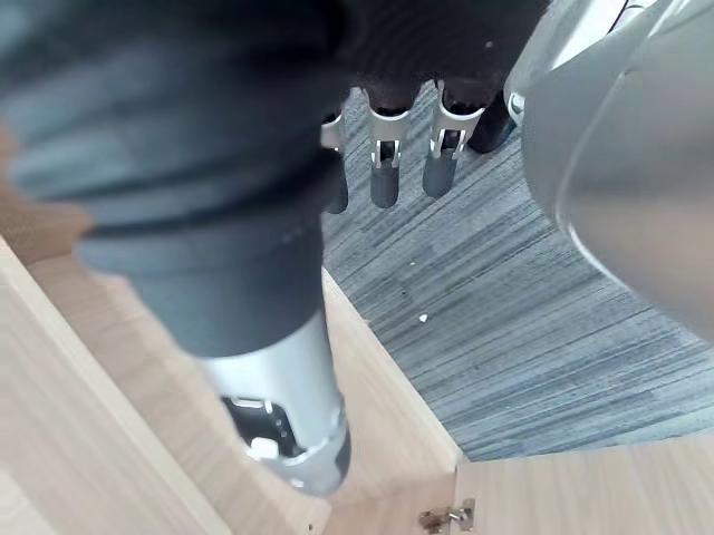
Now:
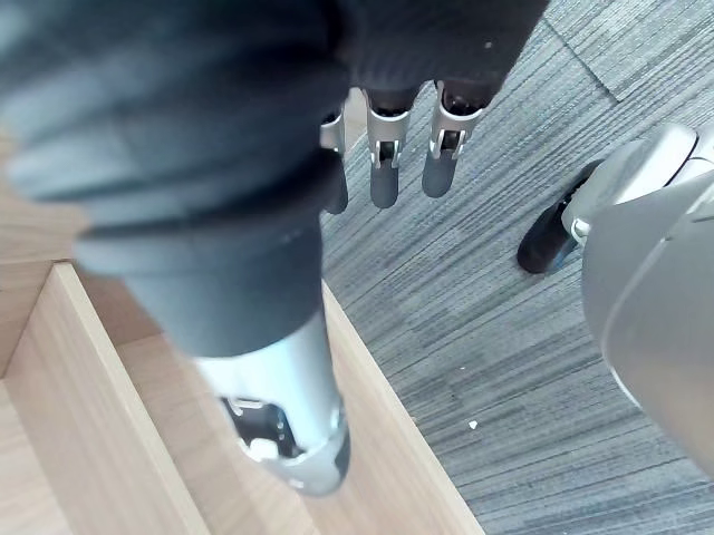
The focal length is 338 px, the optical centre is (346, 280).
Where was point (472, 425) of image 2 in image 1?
[422, 318]
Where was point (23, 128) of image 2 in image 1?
on the gripper
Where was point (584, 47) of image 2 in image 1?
out of view
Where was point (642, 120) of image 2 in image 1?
out of view
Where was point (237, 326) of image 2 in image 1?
on the gripper
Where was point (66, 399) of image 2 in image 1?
out of view
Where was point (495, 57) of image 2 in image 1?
on the gripper
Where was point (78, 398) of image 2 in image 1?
out of view
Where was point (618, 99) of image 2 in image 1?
out of view
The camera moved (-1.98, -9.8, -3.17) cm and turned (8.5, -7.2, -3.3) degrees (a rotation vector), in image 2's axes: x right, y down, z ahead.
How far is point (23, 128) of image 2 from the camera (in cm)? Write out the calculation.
In image 1: it moves with the camera, so can't triangulate
Depth by eye ≈ 4.2 cm
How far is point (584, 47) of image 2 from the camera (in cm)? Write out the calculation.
In image 1: out of view, so can't triangulate
Depth by eye ≈ 48.1 cm
